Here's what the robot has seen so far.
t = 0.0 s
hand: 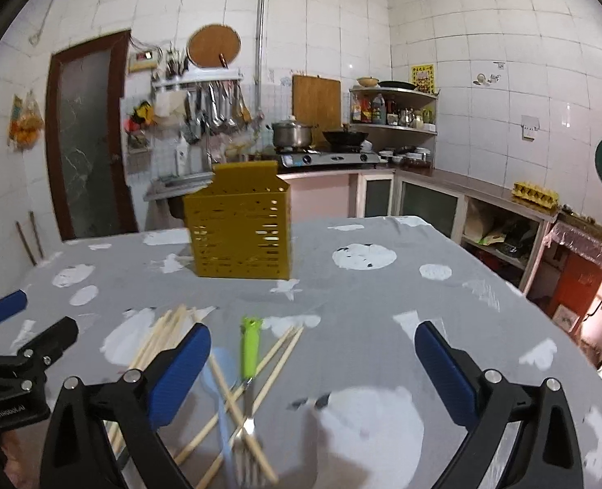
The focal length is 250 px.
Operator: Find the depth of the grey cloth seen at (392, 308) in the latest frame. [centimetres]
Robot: 29.7 cm
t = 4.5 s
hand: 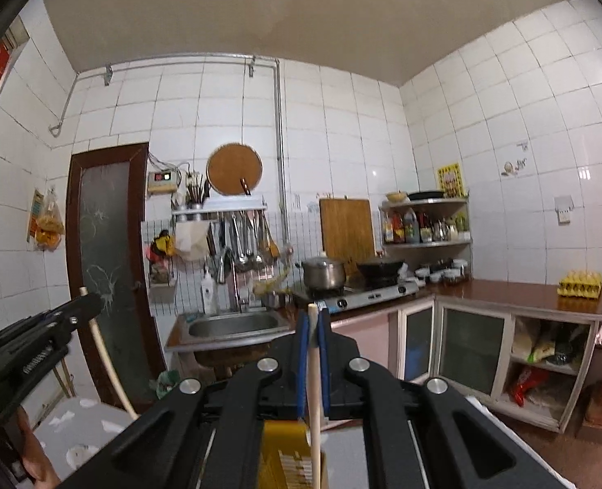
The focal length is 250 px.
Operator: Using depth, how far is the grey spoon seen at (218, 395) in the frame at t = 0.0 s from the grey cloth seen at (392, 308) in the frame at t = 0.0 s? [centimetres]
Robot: 22.6 cm
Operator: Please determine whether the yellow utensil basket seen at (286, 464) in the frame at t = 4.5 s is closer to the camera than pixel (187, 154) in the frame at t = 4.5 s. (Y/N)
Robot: Y
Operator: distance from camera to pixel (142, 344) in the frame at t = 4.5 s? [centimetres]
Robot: 132.3 cm
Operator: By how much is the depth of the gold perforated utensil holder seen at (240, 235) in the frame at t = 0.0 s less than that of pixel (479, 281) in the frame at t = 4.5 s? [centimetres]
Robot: 116.0 cm
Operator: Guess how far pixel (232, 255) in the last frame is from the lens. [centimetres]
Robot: 139.5 cm
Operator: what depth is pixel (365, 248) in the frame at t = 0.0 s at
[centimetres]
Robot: 45.1 cm
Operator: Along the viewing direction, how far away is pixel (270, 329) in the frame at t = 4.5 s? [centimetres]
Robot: 108.8 cm
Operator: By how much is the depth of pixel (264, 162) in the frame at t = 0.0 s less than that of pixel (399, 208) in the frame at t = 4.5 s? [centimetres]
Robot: 149.9 cm
